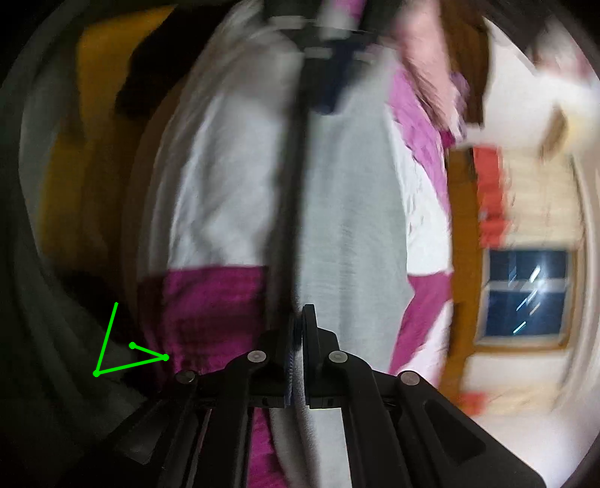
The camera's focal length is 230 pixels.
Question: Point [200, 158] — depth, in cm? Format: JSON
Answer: {"estimate_cm": 10.8}

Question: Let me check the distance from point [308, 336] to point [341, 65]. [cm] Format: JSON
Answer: {"estimate_cm": 12.1}

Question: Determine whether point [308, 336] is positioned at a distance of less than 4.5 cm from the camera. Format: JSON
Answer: {"estimate": false}

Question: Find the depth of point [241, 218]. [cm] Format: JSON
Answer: {"estimate_cm": 12.1}

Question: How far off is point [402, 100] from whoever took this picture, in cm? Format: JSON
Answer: {"estimate_cm": 40.6}

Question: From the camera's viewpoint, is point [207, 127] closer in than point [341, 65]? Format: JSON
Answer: {"estimate": false}

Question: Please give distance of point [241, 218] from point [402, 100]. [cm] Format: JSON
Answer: {"estimate_cm": 50.9}

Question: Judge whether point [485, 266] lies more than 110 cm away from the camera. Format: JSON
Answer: {"estimate": true}

